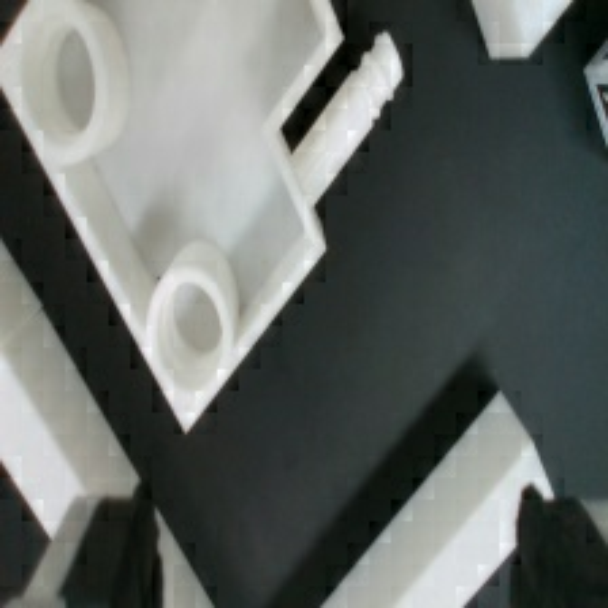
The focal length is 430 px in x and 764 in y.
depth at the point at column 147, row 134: 7.1 inches.
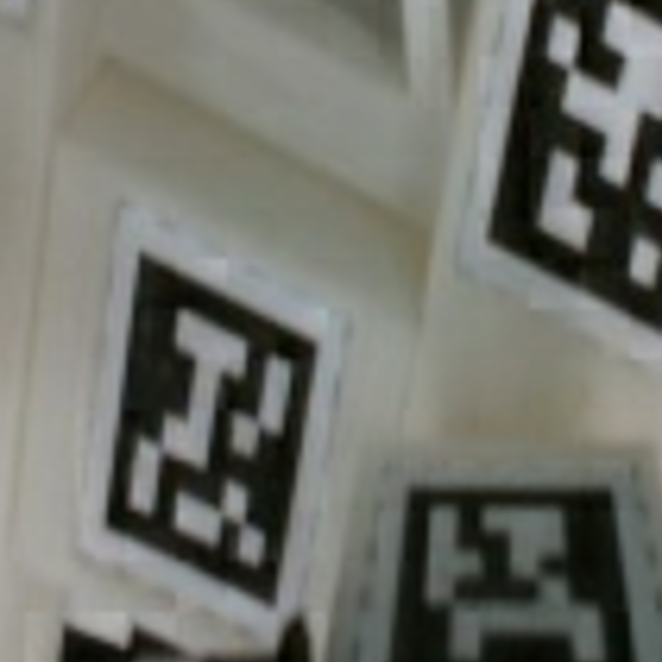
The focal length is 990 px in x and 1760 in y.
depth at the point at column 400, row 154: 4.2 inches.
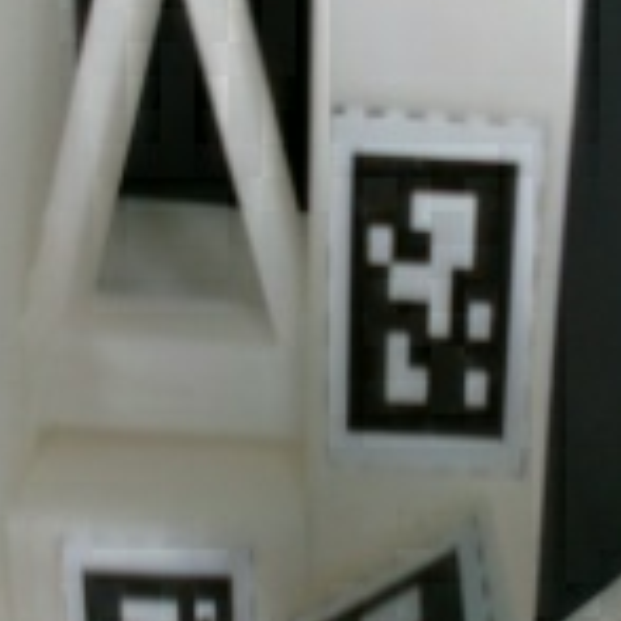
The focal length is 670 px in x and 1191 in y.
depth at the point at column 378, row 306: 3.3 inches.
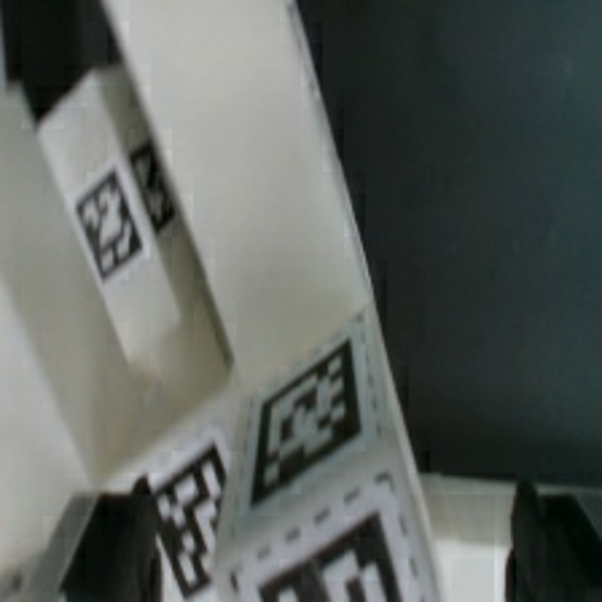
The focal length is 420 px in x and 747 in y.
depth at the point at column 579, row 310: 7.6 inches.
